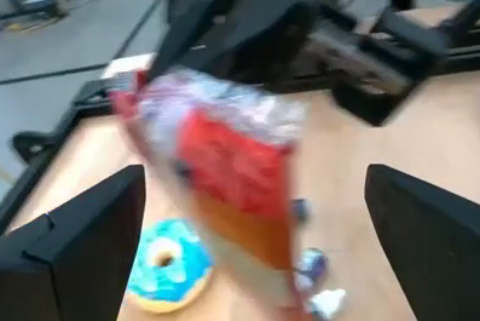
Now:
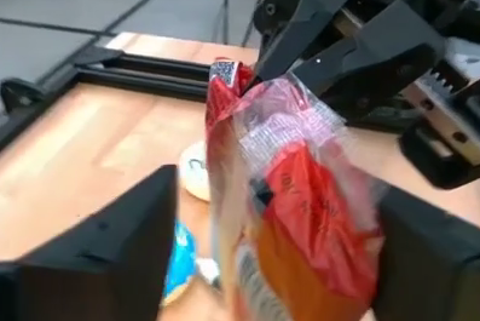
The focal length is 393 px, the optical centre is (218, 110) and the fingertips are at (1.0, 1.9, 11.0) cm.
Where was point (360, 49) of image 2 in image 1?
[240, 24]
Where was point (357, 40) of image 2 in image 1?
[234, 17]
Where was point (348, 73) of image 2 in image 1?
[235, 49]
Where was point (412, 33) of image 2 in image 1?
out of view
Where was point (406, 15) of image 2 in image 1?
out of view
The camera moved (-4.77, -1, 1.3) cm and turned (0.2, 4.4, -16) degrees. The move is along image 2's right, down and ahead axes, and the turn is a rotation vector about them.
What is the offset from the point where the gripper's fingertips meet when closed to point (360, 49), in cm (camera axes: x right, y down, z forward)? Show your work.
Match in image 1: (240, 24)
Lens distortion: small
With the camera's turn undone = (240, 24) rotated by (-0.2, -4.4, 16) degrees = (233, 31)
Disparity in x = 233 - 360 = -127 px
Pixels from centre = 233 - 218 = 15 px
Depth = (focal length · move right - pixels from centre · move ahead) / disparity = (393 · (-4.77) - 15 · 1.3) / (-127) = (-1874.61 - 19.5) / (-127) = -1894.11 / (-127) = 14.9 cm
Right of the camera = (x - centre x) · depth / focal length = (360 - 218) · 14.9 / 393 = 5.4 cm
Down from the camera = (y - centre y) · depth / focal length = (49 - 110) · 14.9 / 393 = -2.3 cm
From the fingertips = (right, down, depth) - fingertips = (5.4, -2.3, 14.9) - (1.0, 1.9, 11.0) = (4.4, -4.2, 3.9) cm
Between the fingers? no
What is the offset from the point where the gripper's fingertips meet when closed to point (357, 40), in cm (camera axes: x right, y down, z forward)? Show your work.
Match in image 1: (234, 17)
Lens distortion: small
With the camera's turn undone = (234, 17) rotated by (-0.2, -4.4, 16) degrees = (229, 22)
Disparity in x = 229 - 357 = -128 px
Pixels from centre = 229 - 218 = 11 px
Depth = (focal length · move right - pixels from centre · move ahead) / disparity = (393 · (-4.77) - 11 · 1.3) / (-128) = (-1874.61 - 14.3) / (-128) = -1888.91 / (-128) = 14.8 cm
Right of the camera = (x - centre x) · depth / focal length = (357 - 218) · 14.8 / 393 = 5.2 cm
Down from the camera = (y - centre y) · depth / focal length = (40 - 110) · 14.8 / 393 = -2.6 cm
From the fingertips = (right, down, depth) - fingertips = (5.2, -2.6, 14.8) - (1.0, 1.9, 11.0) = (4.2, -4.5, 3.8) cm
Between the fingers? no
